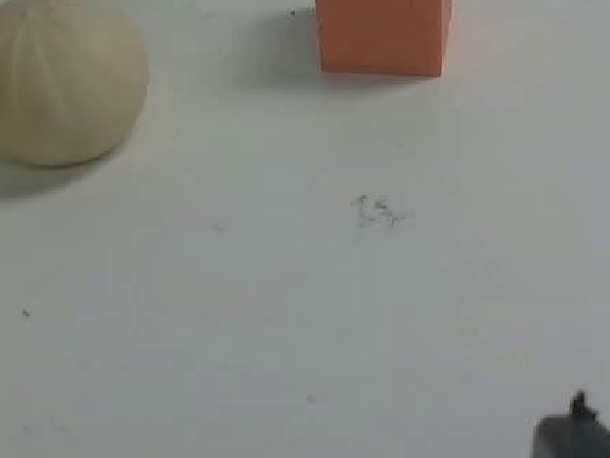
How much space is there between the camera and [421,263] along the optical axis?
29.6 cm

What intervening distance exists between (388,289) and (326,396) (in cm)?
3.3

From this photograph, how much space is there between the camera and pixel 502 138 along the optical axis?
323 mm

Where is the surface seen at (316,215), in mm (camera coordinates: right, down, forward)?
(3, -3, 310)

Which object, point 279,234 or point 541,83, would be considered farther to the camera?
point 541,83

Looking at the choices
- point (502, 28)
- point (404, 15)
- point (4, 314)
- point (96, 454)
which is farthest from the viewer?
point (502, 28)

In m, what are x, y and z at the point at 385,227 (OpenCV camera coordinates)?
(0.019, 0.000, 0.305)

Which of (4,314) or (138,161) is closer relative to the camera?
(4,314)

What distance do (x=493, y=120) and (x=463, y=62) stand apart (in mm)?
25

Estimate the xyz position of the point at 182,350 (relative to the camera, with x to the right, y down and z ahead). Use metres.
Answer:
(-0.028, 0.028, 0.284)

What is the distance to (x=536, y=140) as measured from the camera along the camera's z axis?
32.1 cm

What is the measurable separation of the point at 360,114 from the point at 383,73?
0.67 inches

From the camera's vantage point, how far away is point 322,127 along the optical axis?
332 millimetres

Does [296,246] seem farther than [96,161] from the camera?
No

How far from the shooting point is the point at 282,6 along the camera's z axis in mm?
372

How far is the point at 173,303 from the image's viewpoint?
0.294 metres

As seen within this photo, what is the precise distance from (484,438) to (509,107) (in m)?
0.104

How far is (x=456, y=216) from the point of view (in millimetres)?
306

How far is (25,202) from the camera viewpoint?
1.059 ft

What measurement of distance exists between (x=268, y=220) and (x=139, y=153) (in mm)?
45

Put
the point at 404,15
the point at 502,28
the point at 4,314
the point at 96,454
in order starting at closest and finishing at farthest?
the point at 96,454 < the point at 4,314 < the point at 404,15 < the point at 502,28

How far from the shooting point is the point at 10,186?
32.8cm

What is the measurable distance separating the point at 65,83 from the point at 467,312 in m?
0.111
